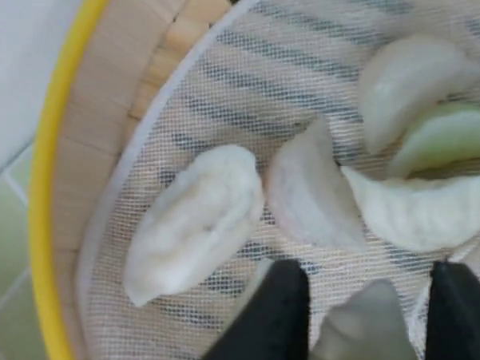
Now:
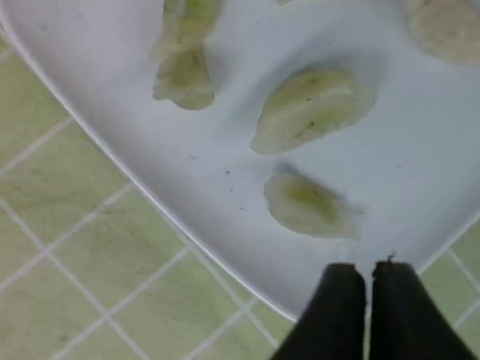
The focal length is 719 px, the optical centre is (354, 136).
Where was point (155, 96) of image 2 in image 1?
out of view
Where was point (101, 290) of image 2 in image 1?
out of view
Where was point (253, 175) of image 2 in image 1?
out of view
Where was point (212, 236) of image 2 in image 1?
out of view
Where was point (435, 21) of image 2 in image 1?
out of view
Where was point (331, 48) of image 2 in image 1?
out of view
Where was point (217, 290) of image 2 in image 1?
out of view
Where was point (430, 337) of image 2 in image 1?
on the gripper
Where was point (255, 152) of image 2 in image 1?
out of view
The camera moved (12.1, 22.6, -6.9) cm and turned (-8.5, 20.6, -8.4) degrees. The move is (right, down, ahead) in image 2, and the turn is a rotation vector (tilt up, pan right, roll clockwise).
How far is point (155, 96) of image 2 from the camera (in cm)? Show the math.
Match in image 1: out of view, so can't triangulate
Depth by eye ≈ 31.2 cm
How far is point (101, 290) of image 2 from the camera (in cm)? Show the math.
Match in image 1: out of view, so can't triangulate
Depth by eye ≈ 32.6 cm
